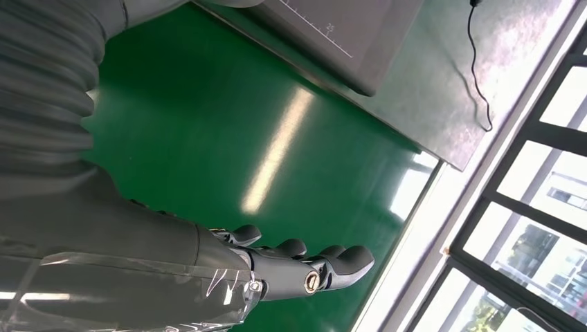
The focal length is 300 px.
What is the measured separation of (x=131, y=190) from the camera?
0.982ft

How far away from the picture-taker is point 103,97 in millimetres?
257

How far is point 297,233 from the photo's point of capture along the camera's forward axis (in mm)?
464

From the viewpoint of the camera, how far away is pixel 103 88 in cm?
25.4

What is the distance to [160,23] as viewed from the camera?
259 mm
